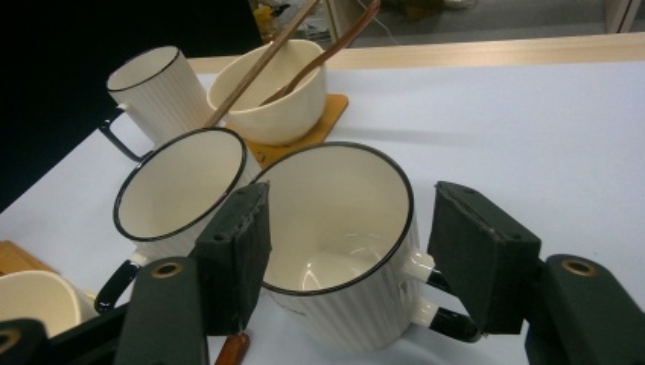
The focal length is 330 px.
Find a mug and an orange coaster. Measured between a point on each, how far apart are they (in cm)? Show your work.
Mug: pixel (347, 268), depth ≈ 23.0 cm
Orange coaster: pixel (335, 108), depth ≈ 35.8 cm
Offset in the image plane ≈ 14.0 cm
Depth offset = 35.8 − 23.0 = 12.8 cm
Straight-line distance = √(offset in the image plane² + depth offset²) = √(14.0² + 12.8²) = 19.0 cm
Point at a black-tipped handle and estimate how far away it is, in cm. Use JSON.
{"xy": [123, 276], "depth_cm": 17.7}
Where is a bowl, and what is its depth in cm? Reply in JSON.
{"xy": [271, 125], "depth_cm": 29.5}
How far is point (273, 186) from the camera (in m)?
0.187
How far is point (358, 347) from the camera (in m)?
0.181
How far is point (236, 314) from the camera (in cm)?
7.2
